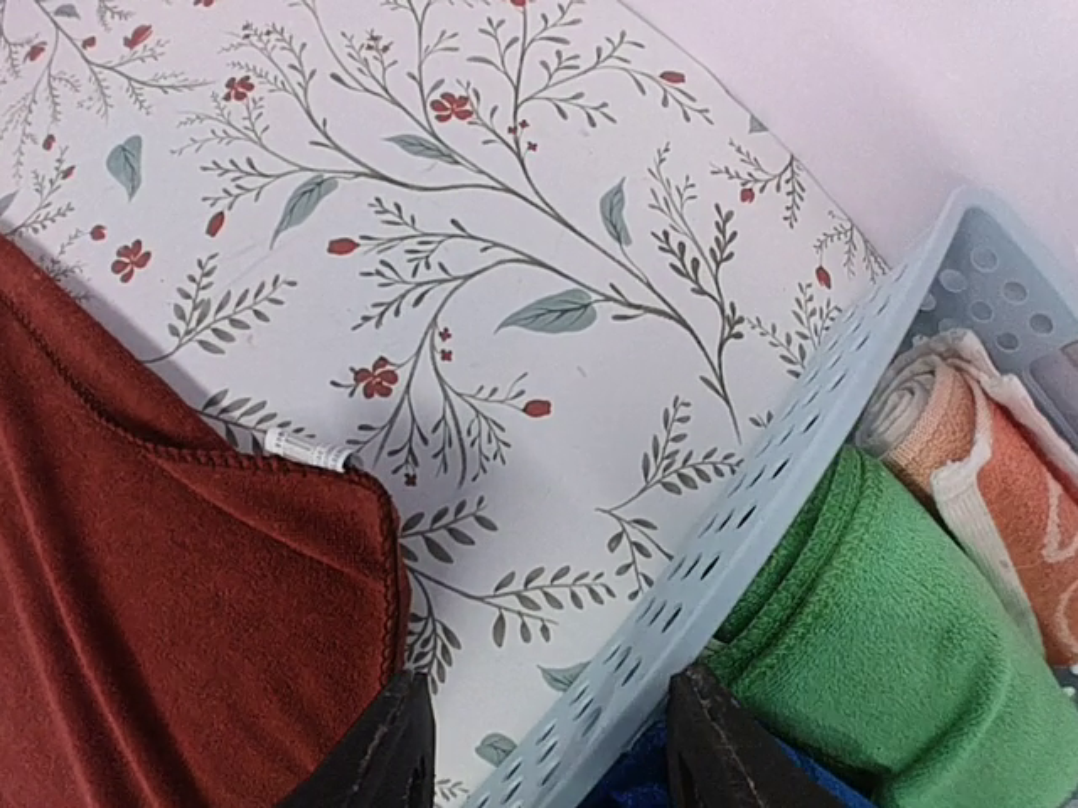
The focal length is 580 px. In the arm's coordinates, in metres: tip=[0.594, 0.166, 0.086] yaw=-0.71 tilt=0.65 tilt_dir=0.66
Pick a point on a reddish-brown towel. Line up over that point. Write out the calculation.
Reddish-brown towel: at (204, 598)
Going straight down, the gripper lands at: (512, 621)
Gap right in the image ≈ -0.098 m
Gap up in the image ≈ 0.004 m
Image right, in the arm's axes = (cos(yaw), sin(yaw)) = (cos(-0.71), sin(-0.71)) = (0.758, -0.652)
Image up, in the arm's axes = (-sin(yaw), cos(yaw)) = (0.652, 0.758)
Move = gap right · image right + gap up · image up = -0.098 · (0.758, -0.652) + 0.004 · (0.652, 0.758) = (-0.072, 0.067) m
New position = tip + move = (0.594, 0.166) + (-0.072, 0.067) = (0.522, 0.233) m
Length of the move = √((-0.072)² + 0.067²) = 0.098 m
Lined up already (within 0.02 m)? 0.098 ≥ 0.02, so no
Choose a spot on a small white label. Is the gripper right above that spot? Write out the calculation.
Small white label: at (282, 445)
Going straight down, the gripper lands at: (512, 621)
Gap right in the image ≈ -0.070 m
Gap up in the image ≈ 0.053 m
Image right, in the arm's axes = (cos(yaw), sin(yaw)) = (cos(-0.71), sin(-0.71)) = (0.758, -0.652)
Image up, in the arm's axes = (-sin(yaw), cos(yaw)) = (0.652, 0.758)
Move = gap right · image right + gap up · image up = -0.070 · (0.758, -0.652) + 0.053 · (0.652, 0.758) = (-0.019, 0.086) m
New position = tip + move = (0.594, 0.166) + (-0.019, 0.086) = (0.575, 0.252) m
Length of the move = √((-0.019)² + 0.086²) = 0.088 m
Lined up (within 0.02 m)? 0.088 ≥ 0.02, so no
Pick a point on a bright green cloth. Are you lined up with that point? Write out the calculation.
Bright green cloth: at (873, 648)
Going straight down, the gripper lands at: (512, 621)
Gap right in the image ≈ 0.086 m
Gap up in the image ≈ -0.008 m
Image right, in the arm's axes = (cos(yaw), sin(yaw)) = (cos(-0.71), sin(-0.71)) = (0.758, -0.652)
Image up, in the arm's axes = (-sin(yaw), cos(yaw)) = (0.652, 0.758)
Move = gap right · image right + gap up · image up = 0.086 · (0.758, -0.652) + (-0.008) · (0.652, 0.758) = (0.060, -0.062) m
New position = tip + move = (0.594, 0.166) + (0.060, -0.062) = (0.654, 0.104) m
Length of the move = √(0.060² + (-0.062)²) = 0.086 m
Lined up (within 0.02 m)? 0.086 ≥ 0.02, so no
